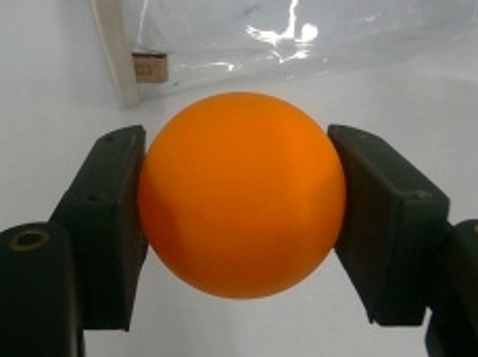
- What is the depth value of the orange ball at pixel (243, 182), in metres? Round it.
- approximately 0.09 metres
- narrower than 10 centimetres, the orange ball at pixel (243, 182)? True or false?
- true
